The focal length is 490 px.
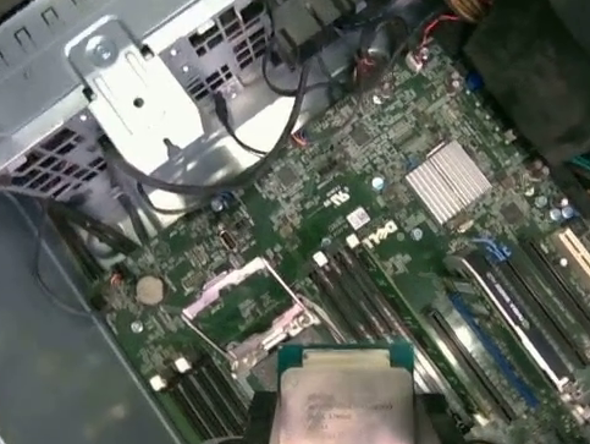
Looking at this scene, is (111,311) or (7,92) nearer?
(7,92)

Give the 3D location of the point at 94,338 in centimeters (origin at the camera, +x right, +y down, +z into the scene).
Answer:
(-13.1, 7.6, 32.2)

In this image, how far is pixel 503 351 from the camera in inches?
11.62

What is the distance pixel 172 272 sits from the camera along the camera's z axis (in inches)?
13.44

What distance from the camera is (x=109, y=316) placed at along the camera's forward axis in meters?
0.34

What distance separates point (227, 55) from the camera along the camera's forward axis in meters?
0.32

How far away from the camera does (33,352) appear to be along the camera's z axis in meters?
0.26

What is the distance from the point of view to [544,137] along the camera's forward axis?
289mm

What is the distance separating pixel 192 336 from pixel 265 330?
52mm

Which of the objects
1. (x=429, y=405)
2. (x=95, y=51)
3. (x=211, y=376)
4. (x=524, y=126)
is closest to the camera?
(x=429, y=405)

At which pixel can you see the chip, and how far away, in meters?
(345, 428), 0.148 meters

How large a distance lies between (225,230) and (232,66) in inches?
4.53

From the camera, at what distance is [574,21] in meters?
0.22

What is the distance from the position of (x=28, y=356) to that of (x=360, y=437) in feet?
0.61

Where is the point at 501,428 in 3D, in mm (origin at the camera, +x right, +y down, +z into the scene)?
(138, 138, 319)

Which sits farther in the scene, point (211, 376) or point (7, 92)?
point (211, 376)

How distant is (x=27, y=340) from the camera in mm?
258

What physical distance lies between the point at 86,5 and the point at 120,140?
8.0 centimetres
